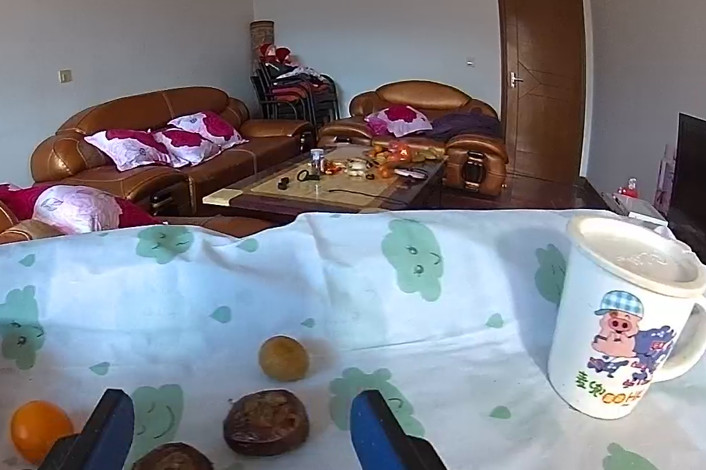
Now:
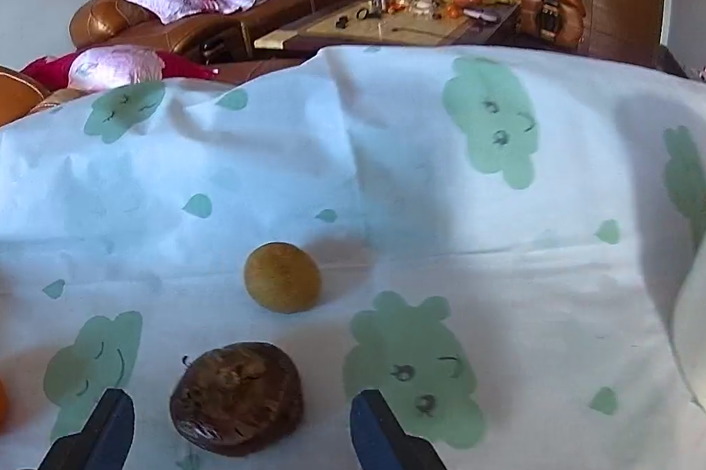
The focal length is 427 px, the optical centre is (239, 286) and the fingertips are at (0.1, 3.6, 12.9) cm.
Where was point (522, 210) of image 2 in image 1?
[434, 314]
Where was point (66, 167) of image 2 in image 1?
[122, 277]
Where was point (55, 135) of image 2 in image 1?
[109, 252]
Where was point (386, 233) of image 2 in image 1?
[347, 333]
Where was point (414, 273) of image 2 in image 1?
[367, 356]
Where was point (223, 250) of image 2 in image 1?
[238, 345]
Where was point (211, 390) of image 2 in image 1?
[257, 408]
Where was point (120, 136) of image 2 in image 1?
[170, 260]
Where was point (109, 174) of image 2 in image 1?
[159, 286]
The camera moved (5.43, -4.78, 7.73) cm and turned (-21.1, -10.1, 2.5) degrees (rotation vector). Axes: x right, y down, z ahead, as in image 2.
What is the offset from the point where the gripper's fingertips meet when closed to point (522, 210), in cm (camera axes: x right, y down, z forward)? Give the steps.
Same point in image 1: (434, 314)
Lens distortion: too large to triangulate
Depth by eye: about 15.2 cm
Right of the camera: about 12.2 cm
Down from the camera: about -3.3 cm
Offset = (right, down, depth) - fingertips = (12.2, -3.3, 15.2) - (0.1, 3.6, 12.9) = (12.1, -6.9, 2.3) cm
Would the fingertips close on that exact spot? no
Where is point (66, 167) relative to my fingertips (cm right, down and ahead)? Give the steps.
Same point in image 1: (122, 277)
Lens distortion: too large to triangulate
Depth by eye: about 19.3 cm
Right of the camera: about -8.6 cm
Down from the camera: about -5.9 cm
Offset = (right, down, depth) - fingertips = (-8.6, -5.9, 19.3) - (0.1, 3.6, 12.9) = (-8.7, -9.5, 6.4) cm
Would the fingertips close on that exact spot? no
